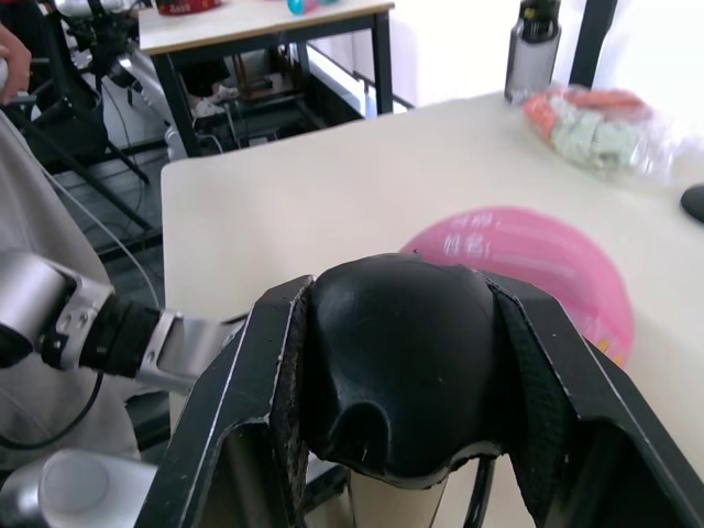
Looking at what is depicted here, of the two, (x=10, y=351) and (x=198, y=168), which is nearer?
(x=10, y=351)

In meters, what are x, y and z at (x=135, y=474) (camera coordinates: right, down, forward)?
(-0.233, 0.230, 0.451)

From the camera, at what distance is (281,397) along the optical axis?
61mm

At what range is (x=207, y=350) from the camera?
1.106ft

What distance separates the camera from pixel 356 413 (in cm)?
6.5

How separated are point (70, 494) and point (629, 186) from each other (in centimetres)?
74.8

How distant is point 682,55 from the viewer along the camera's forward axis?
0.761 metres

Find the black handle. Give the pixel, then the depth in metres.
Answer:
[397,373], 0.065 metres

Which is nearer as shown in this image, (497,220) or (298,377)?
(298,377)

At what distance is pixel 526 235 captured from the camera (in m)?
0.284

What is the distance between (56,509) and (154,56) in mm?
1207

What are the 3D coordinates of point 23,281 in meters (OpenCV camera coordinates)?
(-0.234, 0.016, 0.299)

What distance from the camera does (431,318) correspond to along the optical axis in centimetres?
7.1

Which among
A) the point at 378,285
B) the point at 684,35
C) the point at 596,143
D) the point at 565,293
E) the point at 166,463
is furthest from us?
the point at 684,35

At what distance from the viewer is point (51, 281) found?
0.312 meters

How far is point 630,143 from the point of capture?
581 millimetres
